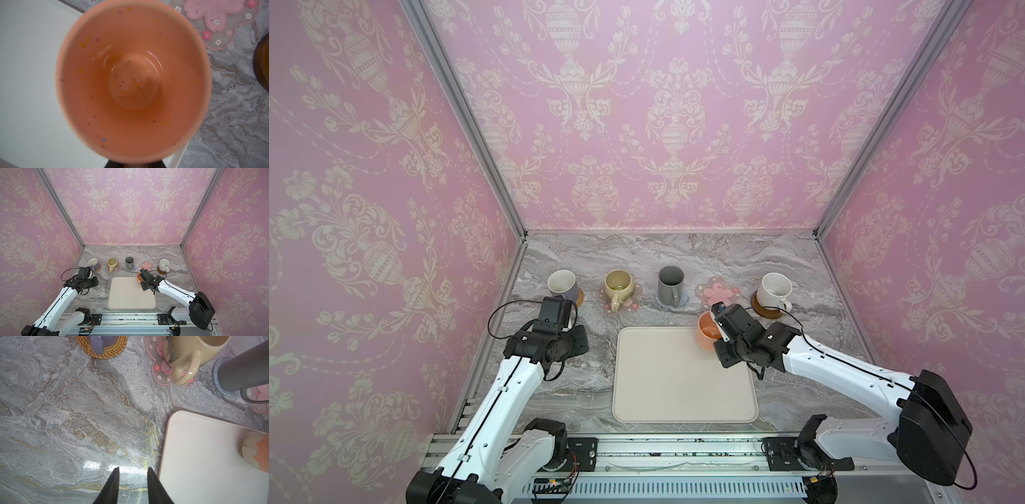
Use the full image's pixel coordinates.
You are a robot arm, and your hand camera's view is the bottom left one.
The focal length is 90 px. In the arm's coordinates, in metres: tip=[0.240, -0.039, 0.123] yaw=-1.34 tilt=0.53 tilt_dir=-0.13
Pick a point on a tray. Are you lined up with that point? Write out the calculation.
Tray: at (204, 467)
Where the gripper would land: (121, 444)
Error right in the image ~ 0.212 m
Error up in the image ~ -0.066 m
Image right, in the arm's axes = (cos(yaw), sin(yaw)) = (cos(-1.34), sin(-1.34)) = (0.229, -0.973)
Image up, in the arm's axes = (-sin(yaw), cos(yaw)) = (0.973, 0.229)
Move = error right * image right + error up * image up = 0.212 * (0.229, -0.973) + (-0.066) * (0.973, 0.229) = (-0.016, -0.221) m
New position = tip + move = (0.240, -0.039) + (-0.016, -0.221) = (0.224, -0.260) m
Length of the move = sqrt((-0.016)**2 + (-0.221)**2) = 0.222 m
Lined up (within 0.02 m)? 0.222 >= 0.02, so no
